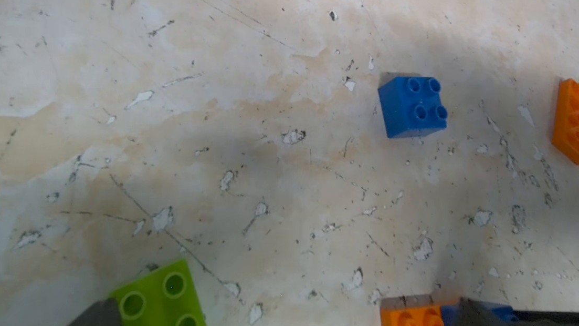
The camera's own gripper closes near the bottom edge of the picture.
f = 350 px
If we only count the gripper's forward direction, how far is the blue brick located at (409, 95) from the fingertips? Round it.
13 cm forward.
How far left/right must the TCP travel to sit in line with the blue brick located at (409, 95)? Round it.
From here, 7 cm to the right.
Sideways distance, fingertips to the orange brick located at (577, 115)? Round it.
My estimate is 23 cm to the right.
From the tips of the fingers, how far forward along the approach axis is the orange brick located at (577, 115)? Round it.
19 cm ahead.
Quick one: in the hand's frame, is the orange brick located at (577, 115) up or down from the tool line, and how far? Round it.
Move 4 cm down.
